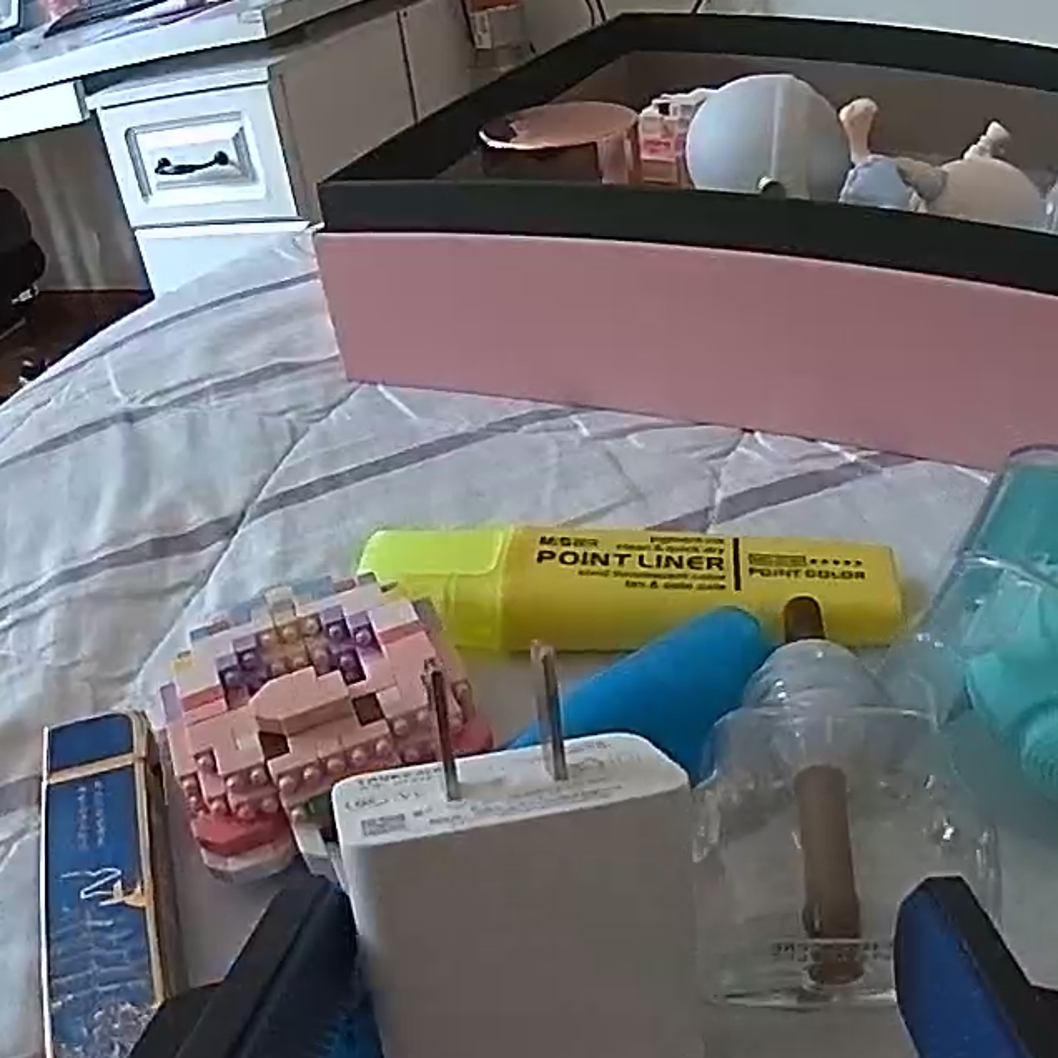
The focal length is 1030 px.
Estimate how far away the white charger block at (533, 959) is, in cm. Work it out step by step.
Physical size ≈ 3.4 cm
Edges: (369, 989), (693, 931)
Size in pixels = √((693 − 369)² + (989 − 931)²) = 329 px
Depth = focal length × physical size / size in pixels = 1030 × 3.4 / 329 = 10.6 cm
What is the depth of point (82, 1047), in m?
0.119
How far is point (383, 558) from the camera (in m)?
0.192
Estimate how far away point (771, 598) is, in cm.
18.0
